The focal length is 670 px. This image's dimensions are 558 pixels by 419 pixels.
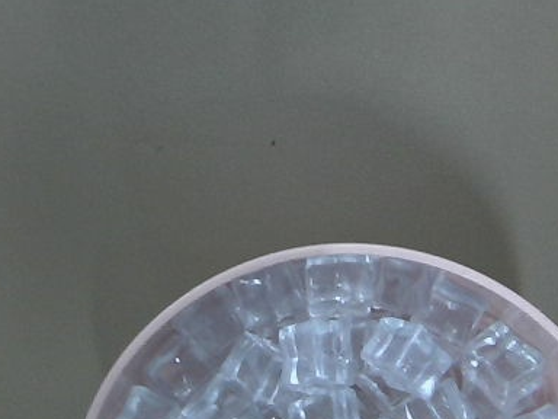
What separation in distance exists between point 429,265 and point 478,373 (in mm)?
60

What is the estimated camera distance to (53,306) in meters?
0.333

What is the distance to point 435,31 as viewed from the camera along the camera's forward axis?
31.0 centimetres

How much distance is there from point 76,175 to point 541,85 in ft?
0.737

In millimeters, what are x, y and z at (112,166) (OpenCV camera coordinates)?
(-81, -21, 323)

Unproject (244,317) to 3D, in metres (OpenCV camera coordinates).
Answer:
(-0.013, 0.041, 0.256)

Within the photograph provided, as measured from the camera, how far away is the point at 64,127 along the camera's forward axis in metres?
0.321

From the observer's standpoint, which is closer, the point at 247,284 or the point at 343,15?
the point at 247,284

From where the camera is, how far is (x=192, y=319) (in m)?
0.249

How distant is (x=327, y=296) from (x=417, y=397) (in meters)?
0.061

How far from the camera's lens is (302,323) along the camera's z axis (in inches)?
10.18

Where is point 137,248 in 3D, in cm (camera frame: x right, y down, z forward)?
(-6.9, 1.9, 32.8)

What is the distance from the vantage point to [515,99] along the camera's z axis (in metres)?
0.314

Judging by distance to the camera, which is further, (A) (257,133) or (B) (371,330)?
(A) (257,133)

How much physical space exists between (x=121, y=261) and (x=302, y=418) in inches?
4.63

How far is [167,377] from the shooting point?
263 millimetres

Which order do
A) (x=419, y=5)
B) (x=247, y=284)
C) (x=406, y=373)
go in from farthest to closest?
(x=419, y=5)
(x=406, y=373)
(x=247, y=284)

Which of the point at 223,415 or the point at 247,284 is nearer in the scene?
the point at 247,284

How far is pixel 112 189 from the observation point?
0.324 meters

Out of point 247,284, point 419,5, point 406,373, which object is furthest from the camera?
point 419,5

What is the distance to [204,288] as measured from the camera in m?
0.236

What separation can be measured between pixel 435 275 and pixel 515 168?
0.104 m

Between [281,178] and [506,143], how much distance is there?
0.351 feet
